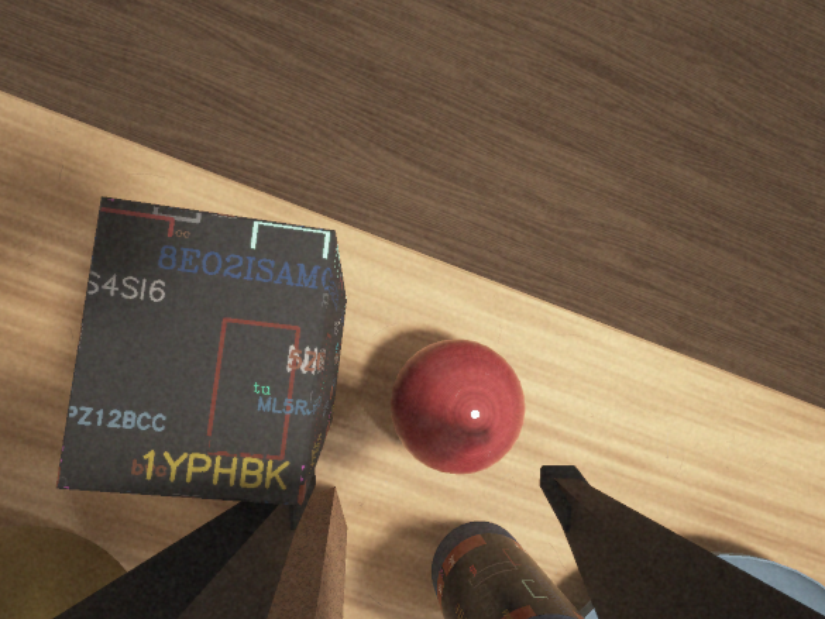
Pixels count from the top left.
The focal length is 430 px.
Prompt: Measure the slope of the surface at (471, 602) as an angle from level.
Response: Around 90°.

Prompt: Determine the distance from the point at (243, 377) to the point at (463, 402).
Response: Around 9 cm.

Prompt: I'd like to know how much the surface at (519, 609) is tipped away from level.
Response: Around 90°.

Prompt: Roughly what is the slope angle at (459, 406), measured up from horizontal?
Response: Around 12°.

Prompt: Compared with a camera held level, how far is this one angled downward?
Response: Around 80°.

